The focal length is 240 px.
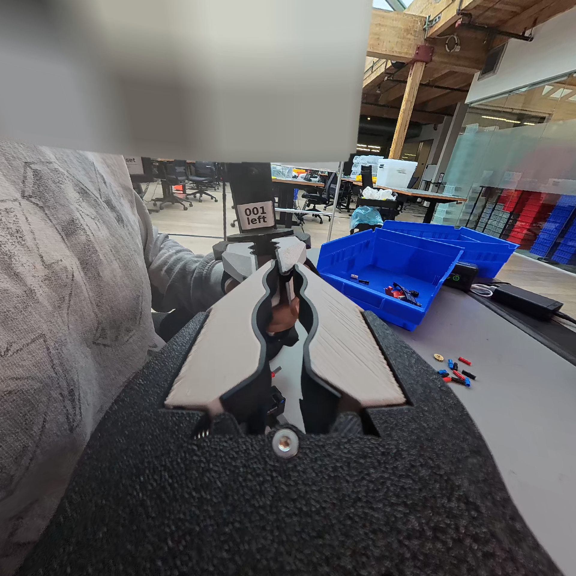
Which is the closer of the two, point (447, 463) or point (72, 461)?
point (447, 463)

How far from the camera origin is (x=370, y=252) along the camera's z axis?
669mm

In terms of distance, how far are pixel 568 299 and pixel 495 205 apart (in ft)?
9.41

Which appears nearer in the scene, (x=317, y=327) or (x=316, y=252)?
(x=317, y=327)

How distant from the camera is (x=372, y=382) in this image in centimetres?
6.9

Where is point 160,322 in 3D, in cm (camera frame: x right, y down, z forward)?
(-18.6, 5.0, 35.2)

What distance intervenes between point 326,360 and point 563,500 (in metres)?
0.30

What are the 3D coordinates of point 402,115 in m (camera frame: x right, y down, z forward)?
(2.220, -3.337, 4.687)

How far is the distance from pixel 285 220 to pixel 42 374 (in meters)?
3.35

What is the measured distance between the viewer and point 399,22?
14.054 feet

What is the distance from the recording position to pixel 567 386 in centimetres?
33.0

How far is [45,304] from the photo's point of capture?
0.392ft

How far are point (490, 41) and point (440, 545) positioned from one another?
24.153 feet

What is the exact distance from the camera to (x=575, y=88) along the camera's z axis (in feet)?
10.84

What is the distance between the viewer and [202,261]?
341mm

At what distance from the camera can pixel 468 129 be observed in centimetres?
497.2

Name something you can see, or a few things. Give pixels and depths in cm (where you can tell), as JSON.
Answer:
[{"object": "power brick", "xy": [526, 300], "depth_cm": 51.4}, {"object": "blue bin", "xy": [343, 268], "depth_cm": 56.6}, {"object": "grey pin", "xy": [275, 370]}]

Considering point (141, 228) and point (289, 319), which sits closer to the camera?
point (289, 319)
